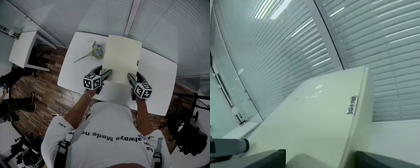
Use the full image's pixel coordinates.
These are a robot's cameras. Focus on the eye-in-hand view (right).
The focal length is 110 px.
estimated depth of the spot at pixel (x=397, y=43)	10.8 inches
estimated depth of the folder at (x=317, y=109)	5.0 inches
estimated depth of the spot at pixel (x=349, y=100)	4.6 inches
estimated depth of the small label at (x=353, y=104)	4.4 inches
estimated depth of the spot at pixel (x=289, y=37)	19.4 inches
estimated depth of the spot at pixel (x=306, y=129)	4.3 inches
